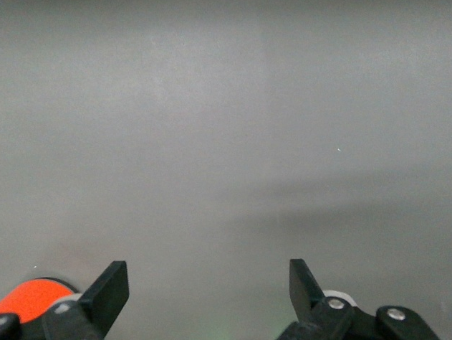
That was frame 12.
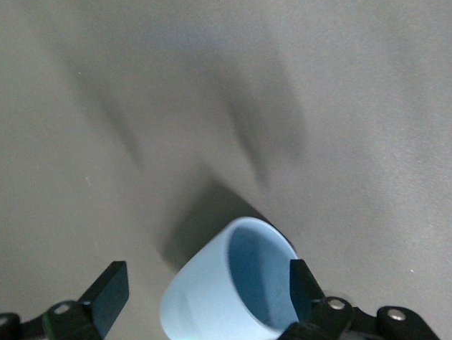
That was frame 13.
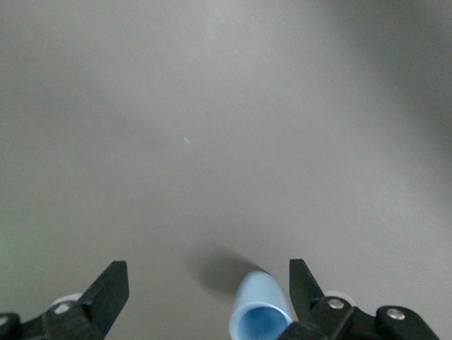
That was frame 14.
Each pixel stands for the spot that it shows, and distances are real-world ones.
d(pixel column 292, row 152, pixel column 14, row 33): 47 cm
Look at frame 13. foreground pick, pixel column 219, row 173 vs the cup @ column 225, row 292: The cup @ column 225, row 292
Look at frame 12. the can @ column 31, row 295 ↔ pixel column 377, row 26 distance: 89 cm
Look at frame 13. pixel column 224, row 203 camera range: 22 cm
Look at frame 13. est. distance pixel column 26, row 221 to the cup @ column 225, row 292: 25 cm
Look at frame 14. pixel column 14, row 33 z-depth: 43 cm
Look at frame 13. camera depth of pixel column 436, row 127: 16 cm
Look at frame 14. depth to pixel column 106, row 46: 42 cm
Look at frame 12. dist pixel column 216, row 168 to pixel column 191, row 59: 22 cm
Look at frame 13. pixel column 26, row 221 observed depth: 29 cm
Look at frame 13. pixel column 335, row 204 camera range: 19 cm
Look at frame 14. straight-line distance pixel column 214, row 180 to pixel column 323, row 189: 16 cm
